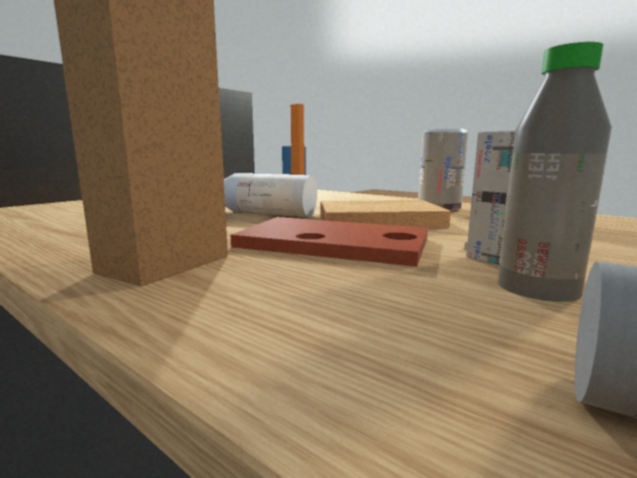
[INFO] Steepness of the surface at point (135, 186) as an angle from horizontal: 90°
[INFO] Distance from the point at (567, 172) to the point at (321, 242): 18.8 cm
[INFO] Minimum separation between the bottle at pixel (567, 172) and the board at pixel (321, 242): 6.0 cm
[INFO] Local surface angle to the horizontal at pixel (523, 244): 90°
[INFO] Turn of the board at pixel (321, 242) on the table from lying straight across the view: 20°
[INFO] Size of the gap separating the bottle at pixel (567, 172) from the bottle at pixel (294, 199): 27.6 cm
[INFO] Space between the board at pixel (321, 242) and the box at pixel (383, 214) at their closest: 0.8 cm
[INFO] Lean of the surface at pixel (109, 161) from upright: 0°
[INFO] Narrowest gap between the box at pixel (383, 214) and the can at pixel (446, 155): 2.7 cm
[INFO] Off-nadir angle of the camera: 77°
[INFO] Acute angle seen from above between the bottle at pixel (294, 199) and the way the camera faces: 71°
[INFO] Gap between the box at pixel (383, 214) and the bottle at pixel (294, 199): 0.7 cm
